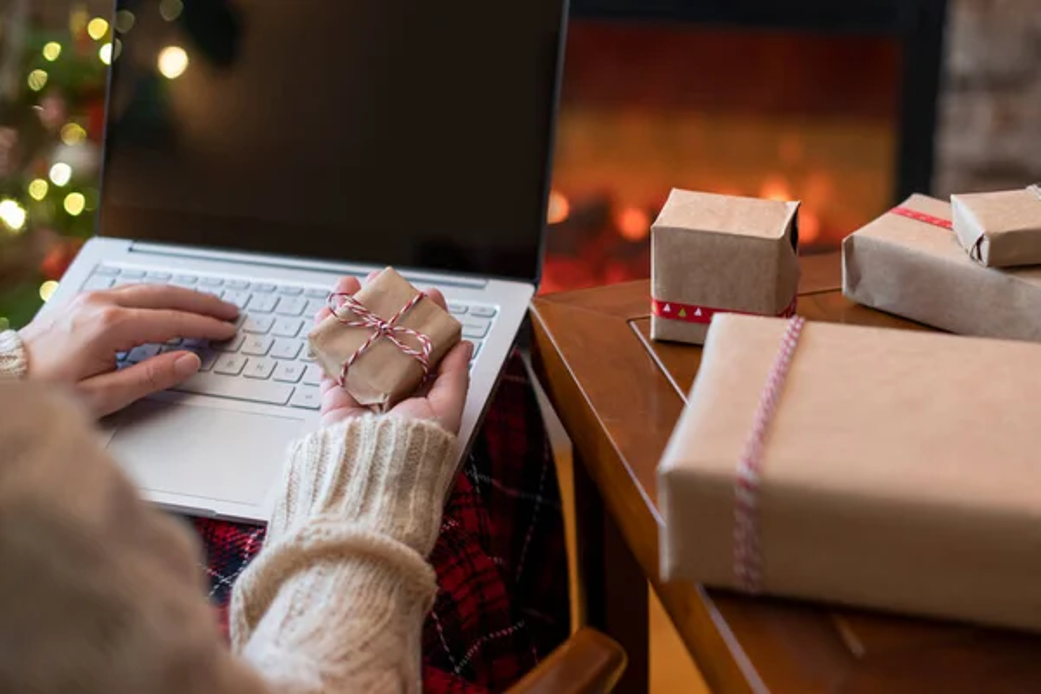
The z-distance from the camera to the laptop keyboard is 114 centimeters.
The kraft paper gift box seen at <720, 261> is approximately 9 centimeters in width.
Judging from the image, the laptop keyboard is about 27 centimeters long.
